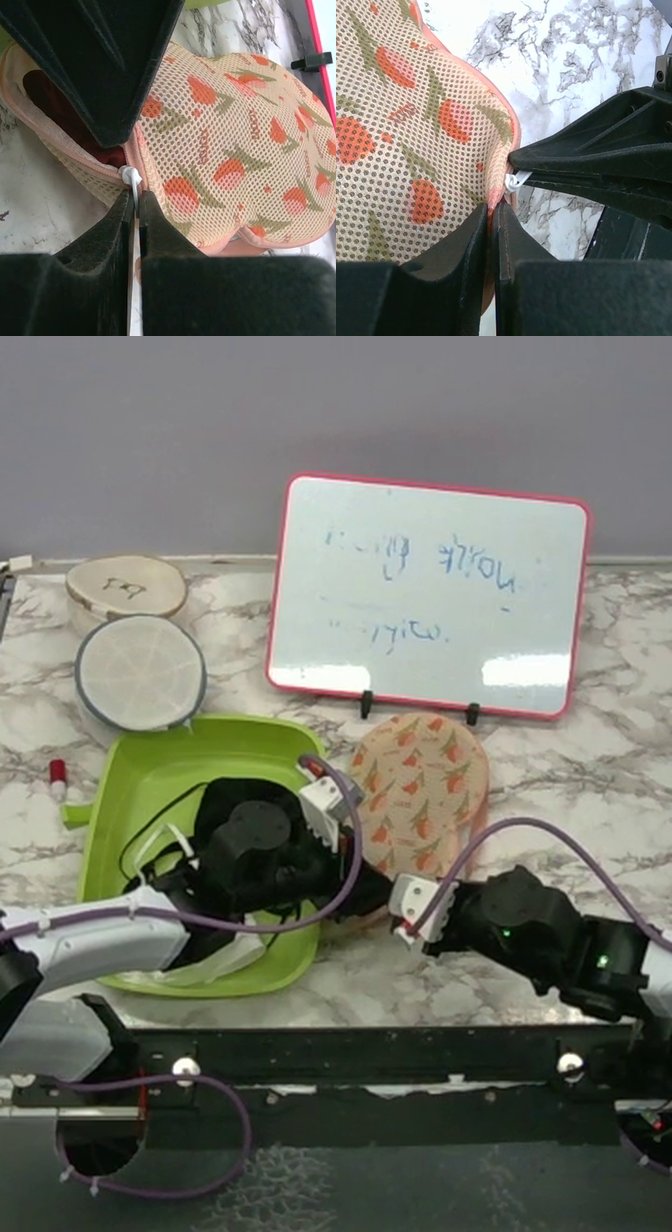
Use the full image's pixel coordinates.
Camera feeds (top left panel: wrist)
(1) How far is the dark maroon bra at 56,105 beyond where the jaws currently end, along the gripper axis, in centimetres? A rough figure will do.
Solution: 4 centimetres
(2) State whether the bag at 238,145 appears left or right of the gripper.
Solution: right
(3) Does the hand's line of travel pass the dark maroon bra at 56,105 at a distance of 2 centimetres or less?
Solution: no
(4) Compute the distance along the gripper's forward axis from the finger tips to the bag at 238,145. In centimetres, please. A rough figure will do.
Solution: 6 centimetres
